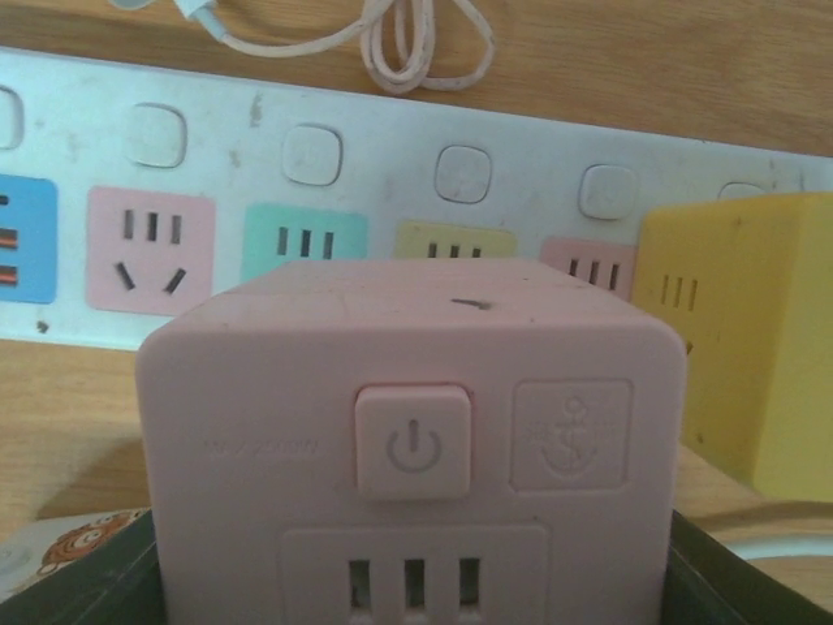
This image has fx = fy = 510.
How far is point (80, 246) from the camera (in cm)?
13.8
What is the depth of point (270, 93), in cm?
13.6
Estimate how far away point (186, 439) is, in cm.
5.3
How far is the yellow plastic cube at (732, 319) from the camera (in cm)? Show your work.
True span: about 5.8 cm
Edge pixels: (732, 199), (732, 475)
Span in pixels = 475 - 199 = 276 px
Distance = focal length * true span / span in pixels = 510 * 5.8 / 276 = 10.7 cm
